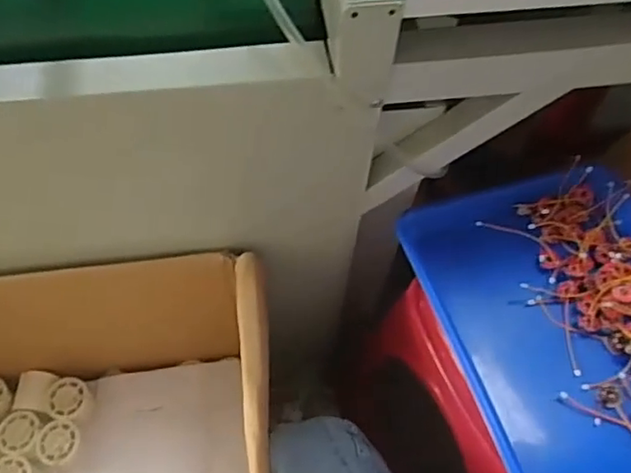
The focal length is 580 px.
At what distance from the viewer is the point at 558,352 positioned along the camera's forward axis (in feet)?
1.872

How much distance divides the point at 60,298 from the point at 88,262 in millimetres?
187

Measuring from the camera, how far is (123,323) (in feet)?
2.709

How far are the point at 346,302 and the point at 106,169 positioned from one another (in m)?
0.537

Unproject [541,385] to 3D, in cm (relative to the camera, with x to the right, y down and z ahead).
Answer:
(20.5, 13.7, 55.6)

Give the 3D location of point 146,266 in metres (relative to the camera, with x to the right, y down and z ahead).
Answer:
(-0.249, 0.043, 0.832)

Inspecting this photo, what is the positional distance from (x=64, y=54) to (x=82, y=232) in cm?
20.6

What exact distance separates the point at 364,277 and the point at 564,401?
476 mm

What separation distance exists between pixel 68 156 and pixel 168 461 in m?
0.445

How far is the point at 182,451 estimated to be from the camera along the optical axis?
2.577 feet

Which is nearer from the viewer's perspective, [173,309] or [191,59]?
[191,59]

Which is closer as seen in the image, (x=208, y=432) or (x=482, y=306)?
(x=482, y=306)

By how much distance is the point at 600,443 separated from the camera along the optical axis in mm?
528

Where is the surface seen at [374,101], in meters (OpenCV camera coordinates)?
(0.044, -0.106, 0.464)

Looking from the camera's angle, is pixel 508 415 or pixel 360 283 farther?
pixel 360 283

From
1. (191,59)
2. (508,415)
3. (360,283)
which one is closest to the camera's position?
(191,59)

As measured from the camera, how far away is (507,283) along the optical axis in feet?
1.988

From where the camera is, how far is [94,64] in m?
0.428

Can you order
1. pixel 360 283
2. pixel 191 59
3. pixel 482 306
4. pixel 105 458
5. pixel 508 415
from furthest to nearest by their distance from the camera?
pixel 360 283
pixel 105 458
pixel 482 306
pixel 508 415
pixel 191 59

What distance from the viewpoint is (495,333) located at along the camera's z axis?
1.910 feet

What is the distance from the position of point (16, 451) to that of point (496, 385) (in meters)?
0.587

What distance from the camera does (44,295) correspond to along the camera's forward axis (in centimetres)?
78.3

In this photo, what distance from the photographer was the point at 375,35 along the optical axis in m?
0.407
